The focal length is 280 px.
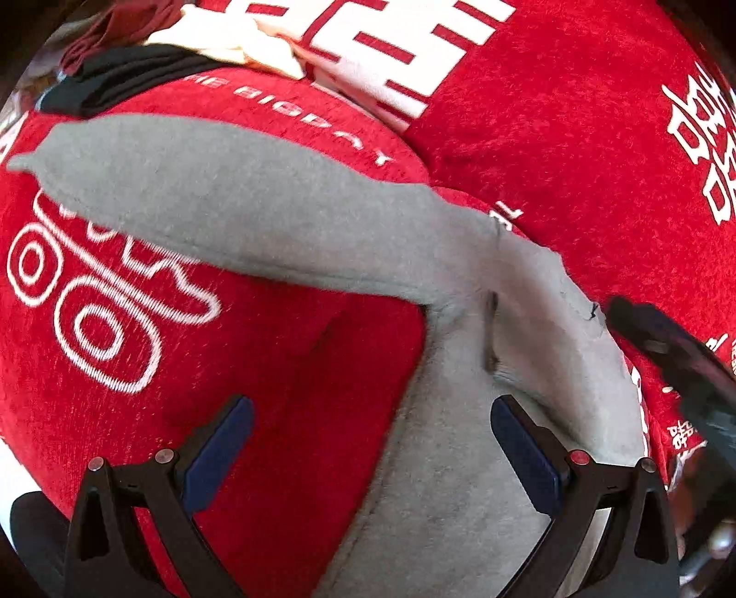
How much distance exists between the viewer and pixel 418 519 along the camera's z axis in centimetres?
11.8

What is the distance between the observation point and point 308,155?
0.20 metres

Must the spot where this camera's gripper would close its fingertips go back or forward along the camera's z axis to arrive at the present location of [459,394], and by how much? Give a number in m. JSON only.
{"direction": "forward", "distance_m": 0.026}

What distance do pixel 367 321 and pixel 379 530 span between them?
125 mm

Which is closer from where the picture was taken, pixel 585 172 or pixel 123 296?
pixel 123 296

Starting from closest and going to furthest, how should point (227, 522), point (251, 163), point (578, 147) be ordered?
point (227, 522) < point (251, 163) < point (578, 147)

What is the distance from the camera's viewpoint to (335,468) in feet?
0.44

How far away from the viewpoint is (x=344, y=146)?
0.24 meters

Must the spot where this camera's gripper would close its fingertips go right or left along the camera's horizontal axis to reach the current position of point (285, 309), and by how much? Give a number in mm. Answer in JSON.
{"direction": "left", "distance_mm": 47}

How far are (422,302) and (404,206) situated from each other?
99mm

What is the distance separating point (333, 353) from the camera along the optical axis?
166 millimetres

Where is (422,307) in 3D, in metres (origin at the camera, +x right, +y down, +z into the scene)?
(0.036, -0.004, 0.189)

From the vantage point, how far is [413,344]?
0.18 metres

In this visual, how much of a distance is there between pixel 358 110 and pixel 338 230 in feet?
0.79

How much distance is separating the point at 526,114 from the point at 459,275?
0.24m

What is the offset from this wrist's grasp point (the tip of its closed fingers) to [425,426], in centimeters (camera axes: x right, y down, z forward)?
(3.1, 2.6, 1.1)

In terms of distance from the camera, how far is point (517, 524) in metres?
0.13

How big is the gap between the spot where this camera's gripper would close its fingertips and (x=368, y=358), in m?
0.04

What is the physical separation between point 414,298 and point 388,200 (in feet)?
0.33

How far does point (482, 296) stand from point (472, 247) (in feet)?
0.20

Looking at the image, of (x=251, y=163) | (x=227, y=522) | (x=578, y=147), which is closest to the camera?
(x=227, y=522)

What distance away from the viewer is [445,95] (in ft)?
0.83

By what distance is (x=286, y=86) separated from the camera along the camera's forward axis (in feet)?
0.82

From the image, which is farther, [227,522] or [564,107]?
[564,107]

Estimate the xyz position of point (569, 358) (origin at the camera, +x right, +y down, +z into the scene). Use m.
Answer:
(0.188, 0.042, 0.215)

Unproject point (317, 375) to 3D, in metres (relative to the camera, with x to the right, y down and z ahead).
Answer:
(-0.029, 0.035, 0.157)

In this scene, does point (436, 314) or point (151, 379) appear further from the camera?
point (436, 314)
